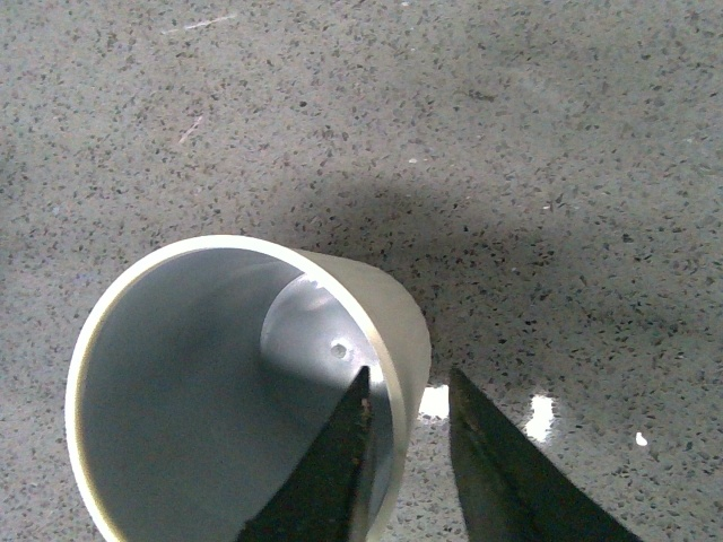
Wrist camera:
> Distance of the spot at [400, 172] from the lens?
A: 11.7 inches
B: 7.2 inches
B
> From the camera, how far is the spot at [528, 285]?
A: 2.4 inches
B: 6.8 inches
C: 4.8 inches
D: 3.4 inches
B
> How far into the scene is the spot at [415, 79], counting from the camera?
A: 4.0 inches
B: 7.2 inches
B
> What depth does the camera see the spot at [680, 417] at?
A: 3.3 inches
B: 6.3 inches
B
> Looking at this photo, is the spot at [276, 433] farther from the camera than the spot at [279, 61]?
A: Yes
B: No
B
